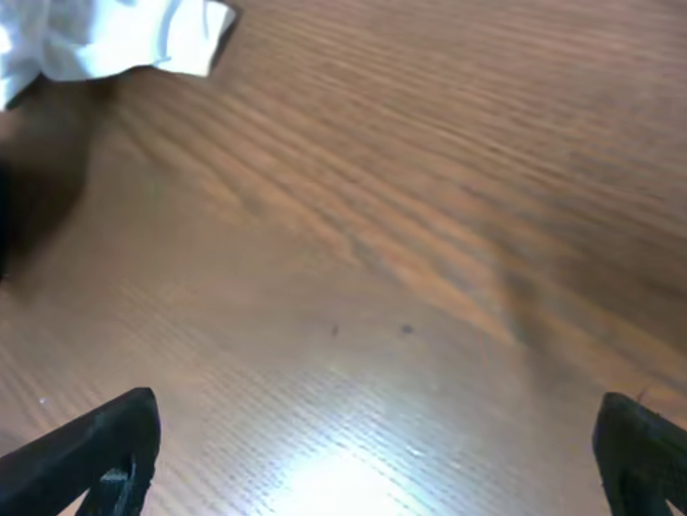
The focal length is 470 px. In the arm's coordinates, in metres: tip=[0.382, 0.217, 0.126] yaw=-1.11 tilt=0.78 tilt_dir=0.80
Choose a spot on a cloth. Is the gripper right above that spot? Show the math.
Cloth: at (74, 41)
Spot straight below the gripper: (466, 414)
Error right in the picture ≈ -0.273 m
Error up in the picture ≈ 0.258 m
Picture right, in the arm's axes = (cos(yaw), sin(yaw)) = (cos(-1.11), sin(-1.11)) = (0.445, -0.896)
Picture up, in the arm's axes = (-sin(yaw), cos(yaw)) = (0.896, 0.445)
Move = error right × picture right + error up × picture up = -0.273 × (0.445, -0.896) + 0.258 × (0.896, 0.445) = (0.110, 0.359) m
Target = tip + move = (0.382, 0.217) + (0.110, 0.359) = (0.492, 0.576) m
Length of the move = √(0.110² + 0.359²) = 0.375 m
Lined up (within 0.02 m)? 0.375 ≥ 0.02, so no
